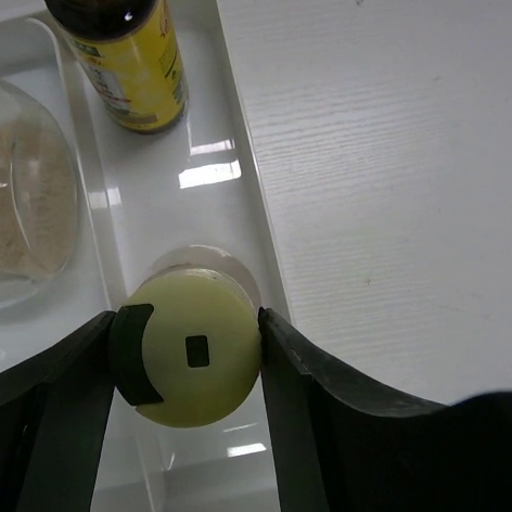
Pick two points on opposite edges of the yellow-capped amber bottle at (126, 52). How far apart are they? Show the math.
True span ≈ 3.7 cm
Endpoints: (86, 74), (174, 27)
Apparent span = √((174 - 86)² + (74 - 27)²) = 100 px
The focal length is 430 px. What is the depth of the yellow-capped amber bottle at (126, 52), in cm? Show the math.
Depth = focal length × true span / apparent span = 430 × 3.7 / 100 = 15.9 cm
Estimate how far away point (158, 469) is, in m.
0.235
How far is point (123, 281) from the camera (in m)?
0.235
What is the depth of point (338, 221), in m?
0.236
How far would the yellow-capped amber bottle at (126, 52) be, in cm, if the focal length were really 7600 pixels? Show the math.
Depth = focal length × true span / apparent span = 7600 × 3.7 / 100 = 281.2 cm
